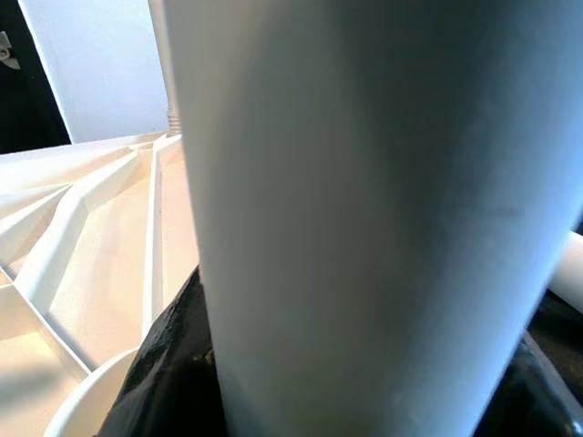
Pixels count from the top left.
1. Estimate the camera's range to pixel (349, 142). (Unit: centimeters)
4.5 cm or so.
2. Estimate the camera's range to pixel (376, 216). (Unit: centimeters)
4.8 cm or so.
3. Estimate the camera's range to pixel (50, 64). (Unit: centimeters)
58.4 cm or so.
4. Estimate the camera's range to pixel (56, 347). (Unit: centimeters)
18.8 cm or so.
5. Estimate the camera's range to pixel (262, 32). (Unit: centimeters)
4.3 cm or so.
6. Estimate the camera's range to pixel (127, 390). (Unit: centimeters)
6.0 cm or so.
